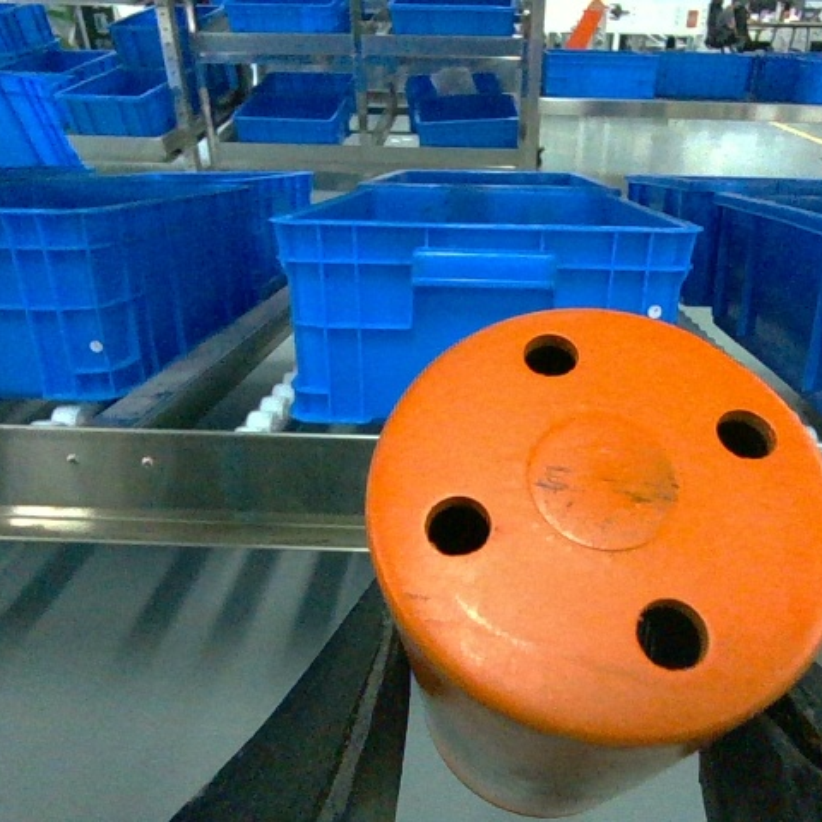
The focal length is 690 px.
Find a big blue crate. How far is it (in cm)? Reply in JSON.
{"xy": [401, 269], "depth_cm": 50.5}
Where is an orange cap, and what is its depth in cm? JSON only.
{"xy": [603, 514], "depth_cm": 6.4}
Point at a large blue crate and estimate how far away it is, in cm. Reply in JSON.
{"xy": [687, 197], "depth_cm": 92.2}
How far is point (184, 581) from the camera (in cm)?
91.4
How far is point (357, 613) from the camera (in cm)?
7.9
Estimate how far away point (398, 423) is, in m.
0.069
